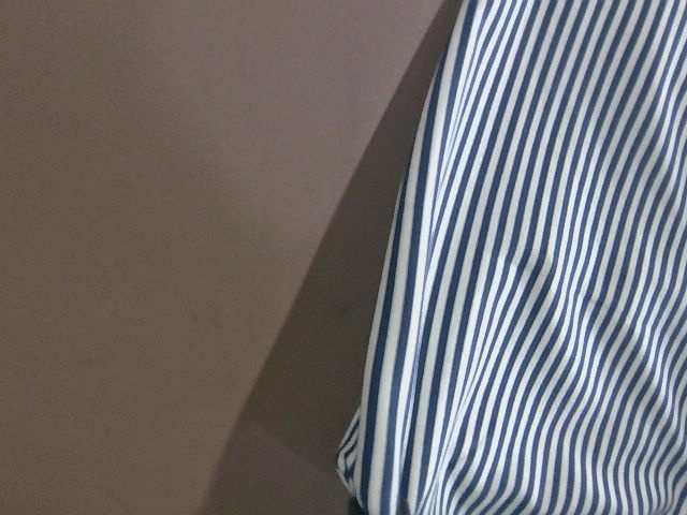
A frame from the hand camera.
farther item, the spot at pixel (538, 289) vs the spot at pixel (2, 90): the spot at pixel (538, 289)
the spot at pixel (244, 216) range from camera: 17.5 cm
3D distance between the spot at pixel (178, 417) and the spot at pixel (2, 90): 12.0 cm
viewer distance to the spot at pixel (347, 208): 18.3 cm
camera range to the spot at pixel (178, 417): 17.4 cm
the spot at pixel (329, 250) depth (from camera): 18.3 cm
